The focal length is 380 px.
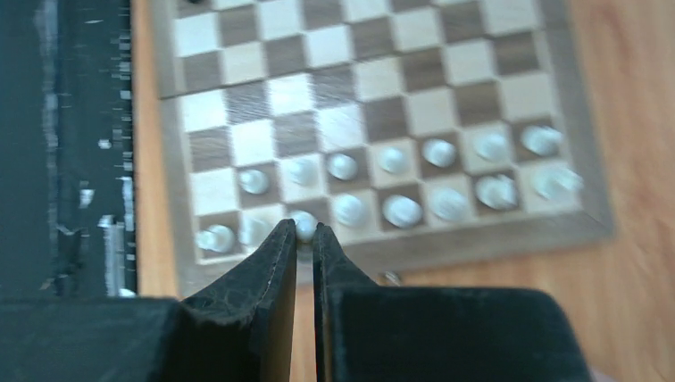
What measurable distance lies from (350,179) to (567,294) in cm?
16.7

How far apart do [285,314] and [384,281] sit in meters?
0.157

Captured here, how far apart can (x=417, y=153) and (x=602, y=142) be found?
0.440 feet

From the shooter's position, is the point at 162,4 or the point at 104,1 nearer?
the point at 162,4

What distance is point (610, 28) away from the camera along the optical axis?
28.0 cm

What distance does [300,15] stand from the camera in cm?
26.9

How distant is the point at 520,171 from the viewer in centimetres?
25.0

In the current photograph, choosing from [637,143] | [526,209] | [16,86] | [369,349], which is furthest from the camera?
[16,86]

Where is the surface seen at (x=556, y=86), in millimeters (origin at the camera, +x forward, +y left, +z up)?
(253, -143, 68)

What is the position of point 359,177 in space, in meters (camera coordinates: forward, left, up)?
(0.256, -0.014, 0.009)

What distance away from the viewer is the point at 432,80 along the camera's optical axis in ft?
0.848

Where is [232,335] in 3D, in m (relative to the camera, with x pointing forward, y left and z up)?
(0.052, 0.014, -0.020)

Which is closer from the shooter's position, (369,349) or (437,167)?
(369,349)

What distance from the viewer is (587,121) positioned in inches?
9.86

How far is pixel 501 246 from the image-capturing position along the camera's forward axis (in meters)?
0.248

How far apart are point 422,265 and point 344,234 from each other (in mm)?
54

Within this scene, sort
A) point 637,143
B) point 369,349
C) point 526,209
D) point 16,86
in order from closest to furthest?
point 369,349 < point 526,209 < point 637,143 < point 16,86

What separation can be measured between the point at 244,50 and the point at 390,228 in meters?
0.161

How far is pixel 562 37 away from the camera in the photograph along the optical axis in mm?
256

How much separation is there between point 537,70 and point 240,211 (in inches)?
8.59

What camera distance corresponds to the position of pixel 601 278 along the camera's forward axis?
0.871 ft

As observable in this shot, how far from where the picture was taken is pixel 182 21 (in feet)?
0.899

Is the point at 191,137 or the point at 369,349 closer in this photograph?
the point at 369,349
